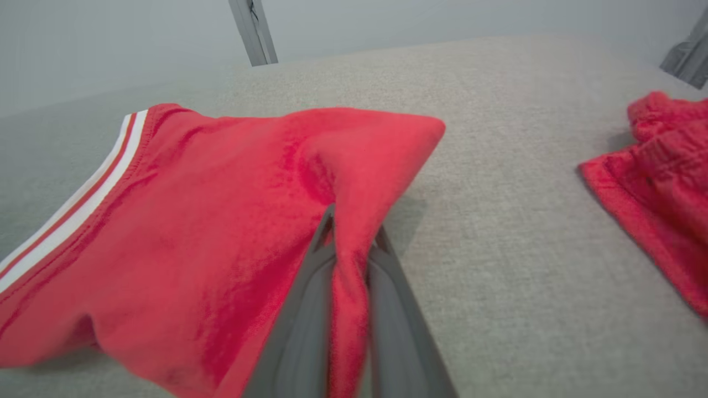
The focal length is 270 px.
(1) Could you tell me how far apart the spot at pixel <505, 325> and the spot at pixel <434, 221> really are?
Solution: 5.9 cm.
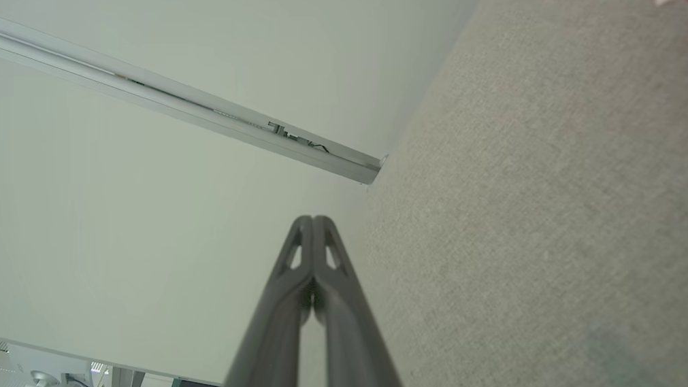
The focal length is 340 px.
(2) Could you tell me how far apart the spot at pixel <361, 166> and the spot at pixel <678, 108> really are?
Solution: 63.0 cm.
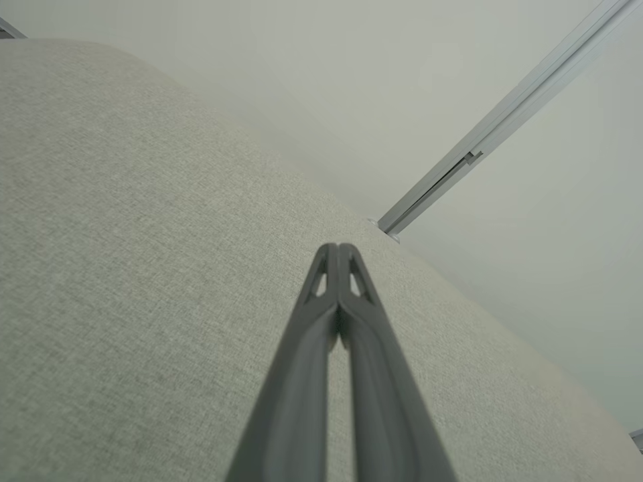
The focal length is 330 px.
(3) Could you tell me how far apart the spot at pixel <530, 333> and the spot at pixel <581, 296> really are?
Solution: 16.1 cm.
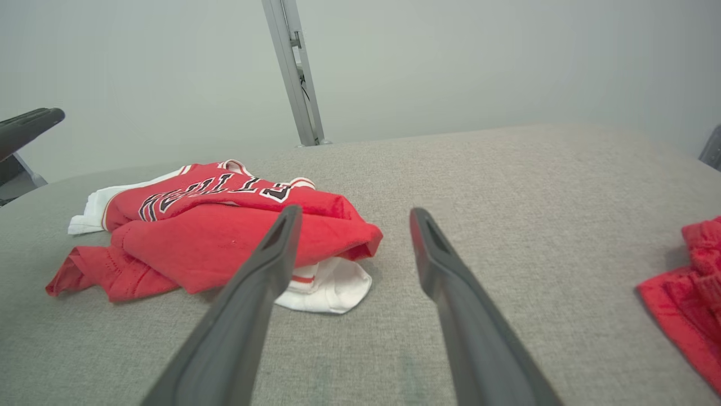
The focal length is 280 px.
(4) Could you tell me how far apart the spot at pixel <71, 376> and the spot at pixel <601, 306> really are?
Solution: 34.6 cm.
